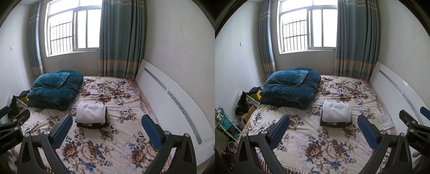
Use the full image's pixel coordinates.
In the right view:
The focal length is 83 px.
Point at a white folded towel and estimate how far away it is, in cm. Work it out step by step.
Location: (336, 112)
Edge pixels: (322, 110), (350, 111)
Apparent size = sqrt((350 - 322)**2 + (111 - 110)**2) = 28 px
Actual size ~ 23.9 cm
Distance = focal length * actual size / apparent size = 83 * 23.9 / 28 = 70.8 cm
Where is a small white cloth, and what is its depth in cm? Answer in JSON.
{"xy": [387, 121], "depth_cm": 68.7}
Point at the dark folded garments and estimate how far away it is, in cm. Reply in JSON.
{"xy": [335, 124], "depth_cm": 66.9}
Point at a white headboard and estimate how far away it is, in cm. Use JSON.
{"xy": [389, 93], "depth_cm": 92.7}
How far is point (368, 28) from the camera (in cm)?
104.8
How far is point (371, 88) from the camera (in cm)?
126.8
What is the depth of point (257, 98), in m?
1.35
